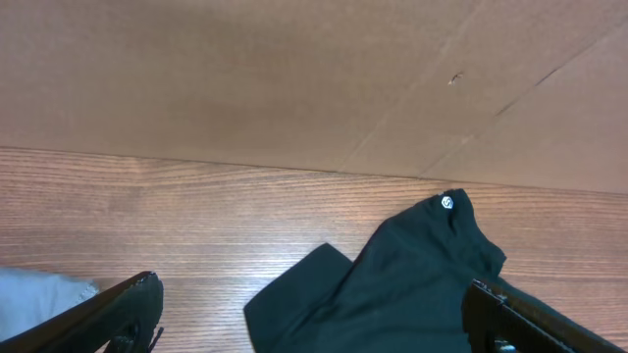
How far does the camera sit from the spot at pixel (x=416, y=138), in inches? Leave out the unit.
16.6
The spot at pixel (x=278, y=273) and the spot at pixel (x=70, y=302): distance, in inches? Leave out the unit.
8.8
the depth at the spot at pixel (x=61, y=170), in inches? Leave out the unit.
16.3
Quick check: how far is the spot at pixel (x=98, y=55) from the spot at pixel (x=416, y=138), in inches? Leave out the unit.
14.1
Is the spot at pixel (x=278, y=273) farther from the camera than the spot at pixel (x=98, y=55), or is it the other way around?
spot at pixel (x=278, y=273)
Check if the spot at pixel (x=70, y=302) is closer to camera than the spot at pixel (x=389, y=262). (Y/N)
Y
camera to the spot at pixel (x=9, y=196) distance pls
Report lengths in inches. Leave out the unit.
15.2
